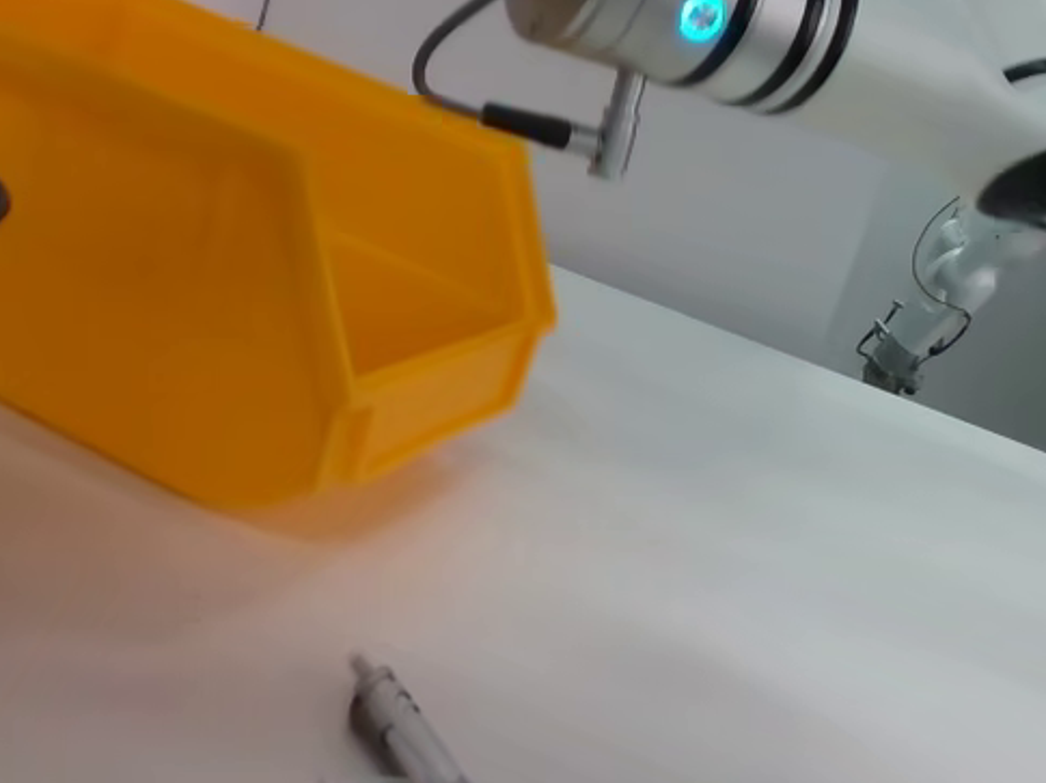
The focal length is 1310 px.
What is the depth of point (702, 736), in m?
0.372
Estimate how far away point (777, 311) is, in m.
0.822
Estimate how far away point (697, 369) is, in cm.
68.6
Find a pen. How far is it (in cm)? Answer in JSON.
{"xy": [406, 727], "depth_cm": 31.5}
